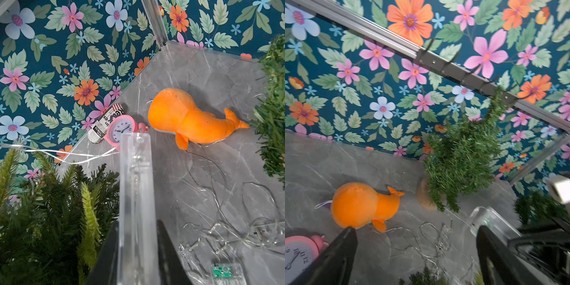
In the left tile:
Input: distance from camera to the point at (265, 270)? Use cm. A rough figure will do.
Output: approx. 28 cm
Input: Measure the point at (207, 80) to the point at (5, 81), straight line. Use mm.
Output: approx. 599 mm
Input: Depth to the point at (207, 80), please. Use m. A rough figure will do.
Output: approx. 0.49 m
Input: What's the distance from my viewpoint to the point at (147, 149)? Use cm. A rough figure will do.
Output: approx. 10 cm
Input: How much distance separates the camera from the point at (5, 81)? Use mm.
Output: approx. 444 mm
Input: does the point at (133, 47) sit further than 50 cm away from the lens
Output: yes
